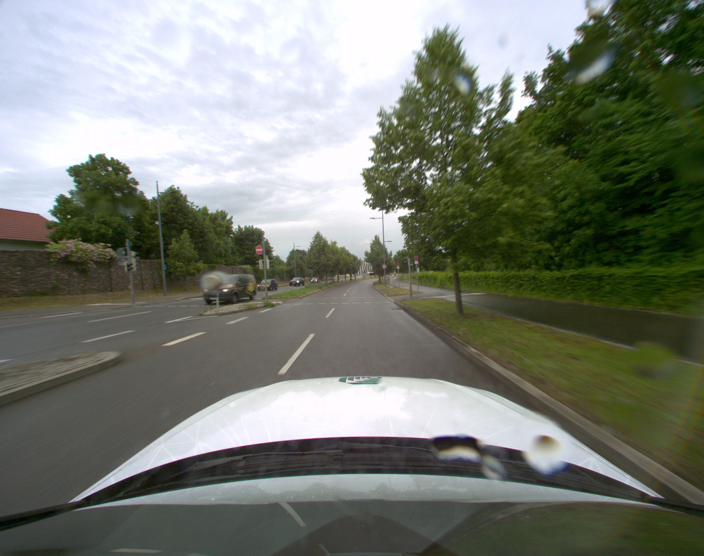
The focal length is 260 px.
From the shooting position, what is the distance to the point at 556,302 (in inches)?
420

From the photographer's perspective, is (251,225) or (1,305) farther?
(251,225)

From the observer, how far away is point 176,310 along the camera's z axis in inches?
550

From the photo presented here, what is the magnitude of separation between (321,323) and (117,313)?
11343 mm

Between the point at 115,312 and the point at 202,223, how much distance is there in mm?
25748

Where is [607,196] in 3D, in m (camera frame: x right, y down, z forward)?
(10.69, -3.35, 11.25)

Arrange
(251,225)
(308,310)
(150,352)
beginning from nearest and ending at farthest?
(150,352) → (308,310) → (251,225)

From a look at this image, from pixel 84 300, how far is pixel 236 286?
35.2 ft

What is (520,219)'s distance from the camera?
791 centimetres

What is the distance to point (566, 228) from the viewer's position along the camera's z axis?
12.0 m

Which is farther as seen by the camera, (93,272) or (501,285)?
(93,272)

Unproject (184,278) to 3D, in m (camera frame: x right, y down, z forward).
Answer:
(-18.32, 0.24, 27.96)

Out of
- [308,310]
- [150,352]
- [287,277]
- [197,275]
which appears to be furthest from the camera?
[287,277]

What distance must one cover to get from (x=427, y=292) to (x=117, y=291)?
996 inches

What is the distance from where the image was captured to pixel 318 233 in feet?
127

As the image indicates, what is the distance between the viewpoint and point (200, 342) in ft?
21.4

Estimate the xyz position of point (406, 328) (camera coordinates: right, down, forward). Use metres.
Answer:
(1.47, 1.52, 7.85)

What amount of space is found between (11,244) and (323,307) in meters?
34.1

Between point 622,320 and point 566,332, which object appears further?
point 622,320

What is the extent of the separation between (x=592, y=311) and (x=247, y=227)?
57.3m

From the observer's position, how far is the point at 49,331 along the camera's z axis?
28.3 ft

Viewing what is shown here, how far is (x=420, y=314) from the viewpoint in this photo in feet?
32.3

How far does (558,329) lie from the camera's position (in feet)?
20.1
